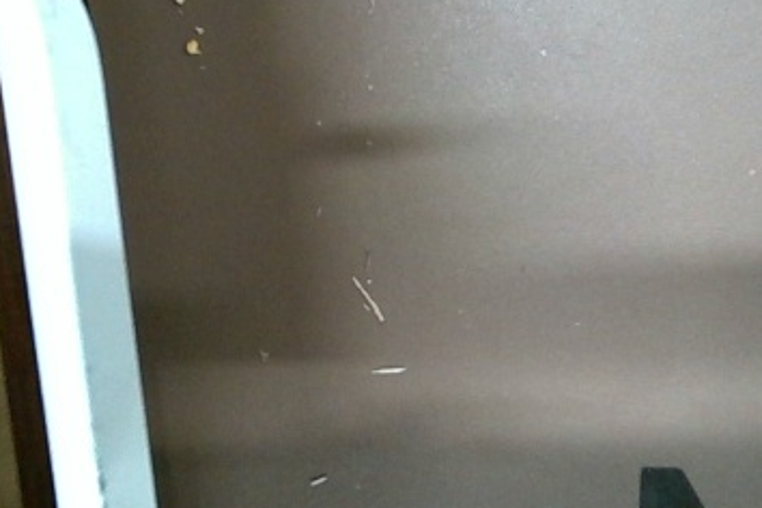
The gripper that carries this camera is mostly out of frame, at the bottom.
The side of the gripper that the handle bar @ (76, 291) is on is the left.
To bring the jaws onto the handle bar @ (76, 291) vertically in the wrist view, the gripper should travel 5.0 centimetres up.
